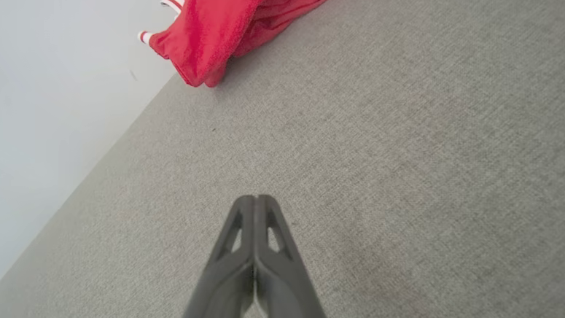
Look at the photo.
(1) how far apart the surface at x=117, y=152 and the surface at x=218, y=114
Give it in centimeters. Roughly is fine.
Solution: 17
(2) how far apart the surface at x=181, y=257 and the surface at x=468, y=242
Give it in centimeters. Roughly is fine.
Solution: 15
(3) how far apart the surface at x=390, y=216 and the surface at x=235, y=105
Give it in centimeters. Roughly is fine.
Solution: 15
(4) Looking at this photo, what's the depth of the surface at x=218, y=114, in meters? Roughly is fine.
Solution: 0.26
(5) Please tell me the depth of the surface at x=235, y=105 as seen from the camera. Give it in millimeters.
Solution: 256
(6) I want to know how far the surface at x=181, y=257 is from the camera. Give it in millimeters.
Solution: 210
